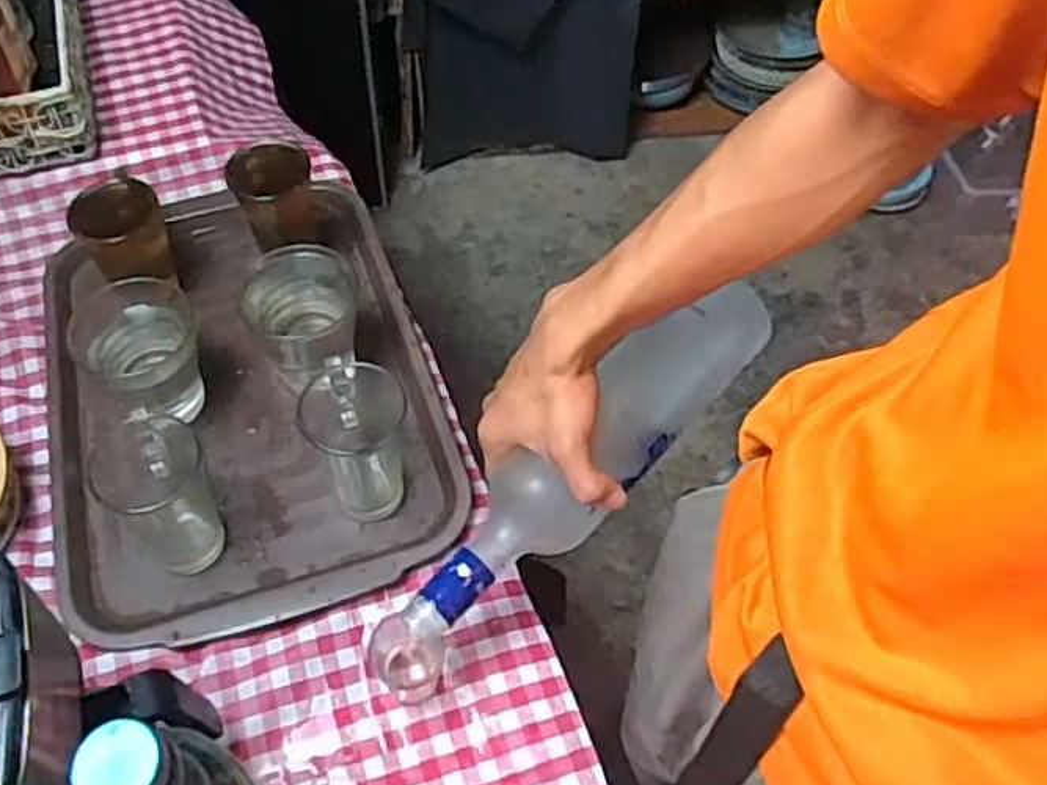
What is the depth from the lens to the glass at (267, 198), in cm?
78.2
